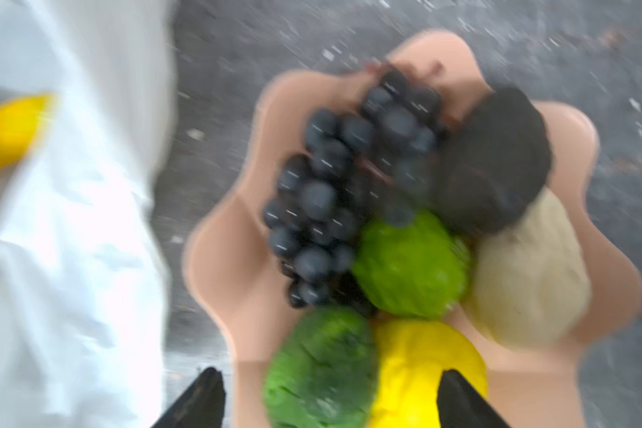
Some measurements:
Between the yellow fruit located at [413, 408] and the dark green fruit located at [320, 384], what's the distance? Roughly 5.1cm.
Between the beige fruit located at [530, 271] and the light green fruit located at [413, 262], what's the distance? Roughly 6.2cm.
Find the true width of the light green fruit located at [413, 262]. Roughly 6.2cm.
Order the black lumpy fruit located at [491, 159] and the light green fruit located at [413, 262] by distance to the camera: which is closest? The black lumpy fruit.
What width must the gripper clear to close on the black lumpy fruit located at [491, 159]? Roughly 4.8cm.
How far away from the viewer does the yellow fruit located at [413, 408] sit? Roughly 15.7cm.
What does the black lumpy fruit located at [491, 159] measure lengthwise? Roughly 7.3cm.
